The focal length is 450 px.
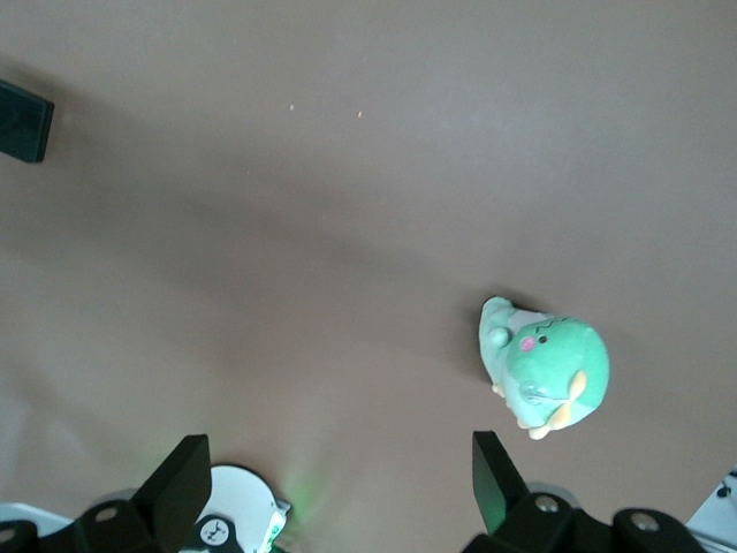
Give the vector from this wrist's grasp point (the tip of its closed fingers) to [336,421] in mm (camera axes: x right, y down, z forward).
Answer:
(-42, 157, 512)

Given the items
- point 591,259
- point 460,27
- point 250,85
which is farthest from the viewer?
point 591,259

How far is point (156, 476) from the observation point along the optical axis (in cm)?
12.1

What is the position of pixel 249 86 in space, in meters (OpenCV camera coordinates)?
(-0.147, -0.230, 0.534)

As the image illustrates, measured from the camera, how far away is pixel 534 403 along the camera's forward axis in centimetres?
45.1

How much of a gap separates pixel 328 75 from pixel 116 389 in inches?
22.15

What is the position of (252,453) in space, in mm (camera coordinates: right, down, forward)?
(-189, 279, 707)

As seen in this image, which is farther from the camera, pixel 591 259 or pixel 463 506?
pixel 463 506

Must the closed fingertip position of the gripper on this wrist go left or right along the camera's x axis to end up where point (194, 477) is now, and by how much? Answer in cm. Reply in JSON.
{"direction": "left", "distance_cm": 4.4}

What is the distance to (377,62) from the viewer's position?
1.694 ft

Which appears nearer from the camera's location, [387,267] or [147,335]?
[387,267]

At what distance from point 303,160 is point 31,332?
0.495 m

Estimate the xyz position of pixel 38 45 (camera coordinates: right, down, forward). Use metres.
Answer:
(-0.402, -0.281, 0.534)

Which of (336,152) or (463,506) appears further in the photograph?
(463,506)

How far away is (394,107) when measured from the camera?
53.1 centimetres

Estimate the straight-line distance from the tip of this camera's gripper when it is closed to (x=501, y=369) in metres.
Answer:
0.379

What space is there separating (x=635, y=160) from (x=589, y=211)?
7.7 centimetres

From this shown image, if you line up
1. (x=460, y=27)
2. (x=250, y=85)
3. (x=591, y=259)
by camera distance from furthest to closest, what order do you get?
(x=591, y=259)
(x=250, y=85)
(x=460, y=27)

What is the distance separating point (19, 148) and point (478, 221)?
1.932 ft

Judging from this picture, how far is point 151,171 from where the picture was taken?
1.883 feet

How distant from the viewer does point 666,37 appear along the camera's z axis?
488 mm

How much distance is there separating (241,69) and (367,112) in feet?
0.522

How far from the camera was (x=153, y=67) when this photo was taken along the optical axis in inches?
21.01

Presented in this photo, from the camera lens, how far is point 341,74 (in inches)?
20.58

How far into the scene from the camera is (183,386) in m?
0.676

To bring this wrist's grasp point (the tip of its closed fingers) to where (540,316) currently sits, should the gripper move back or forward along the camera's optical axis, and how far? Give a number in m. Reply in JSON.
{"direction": "forward", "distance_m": 0.354}

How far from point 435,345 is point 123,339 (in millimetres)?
459
